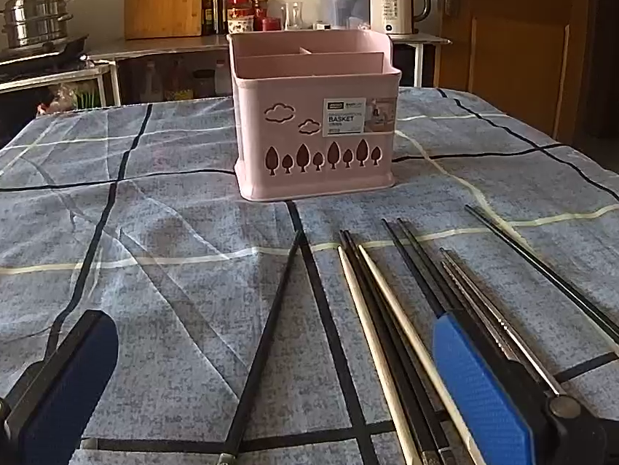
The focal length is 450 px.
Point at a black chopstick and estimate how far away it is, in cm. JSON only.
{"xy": [228, 459], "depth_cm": 17.0}
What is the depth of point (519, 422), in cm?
6.5
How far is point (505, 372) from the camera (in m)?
0.081
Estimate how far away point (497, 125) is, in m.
0.583
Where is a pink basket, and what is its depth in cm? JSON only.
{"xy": [312, 94], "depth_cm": 36.9}
